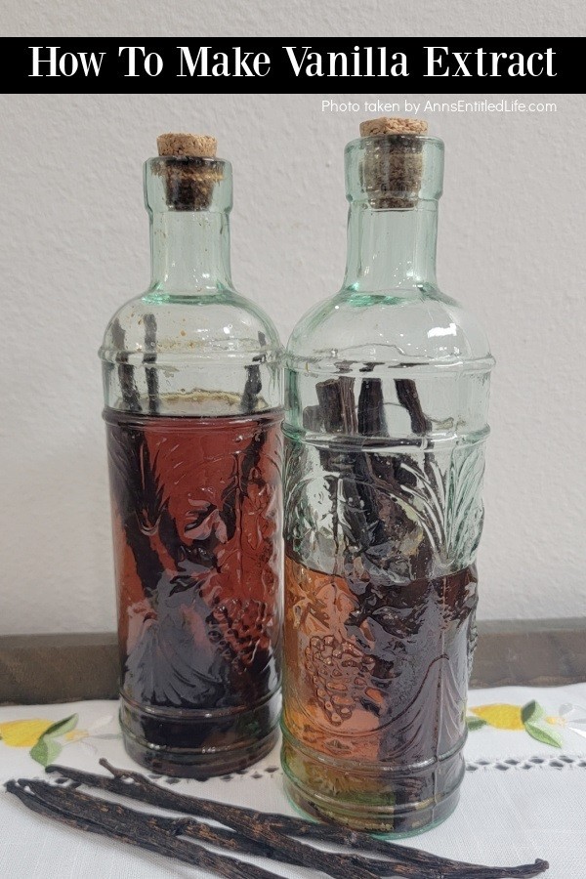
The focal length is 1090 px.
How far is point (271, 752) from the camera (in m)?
0.464
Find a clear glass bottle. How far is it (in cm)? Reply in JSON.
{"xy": [385, 511], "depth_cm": 39.4}
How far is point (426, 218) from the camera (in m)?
0.396
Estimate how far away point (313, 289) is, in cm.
50.6
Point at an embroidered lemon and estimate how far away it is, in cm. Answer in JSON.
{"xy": [500, 716], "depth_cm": 49.1}
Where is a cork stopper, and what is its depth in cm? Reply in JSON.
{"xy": [393, 161], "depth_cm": 38.0}
